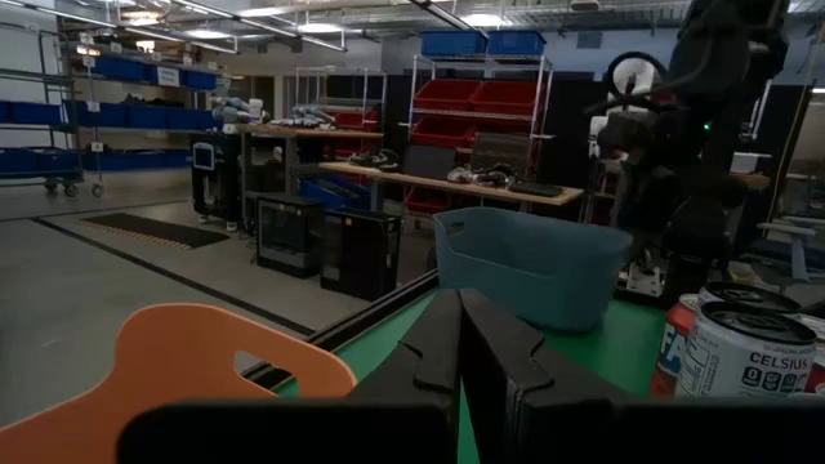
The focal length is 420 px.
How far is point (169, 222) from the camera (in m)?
3.927
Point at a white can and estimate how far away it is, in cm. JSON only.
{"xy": [752, 348], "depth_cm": 29.2}
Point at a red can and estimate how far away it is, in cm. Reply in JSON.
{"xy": [683, 311], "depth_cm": 35.7}
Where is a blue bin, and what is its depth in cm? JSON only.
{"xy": [539, 262], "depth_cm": 71.7}
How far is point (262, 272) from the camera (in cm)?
295.4
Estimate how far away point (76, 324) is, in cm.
206.7
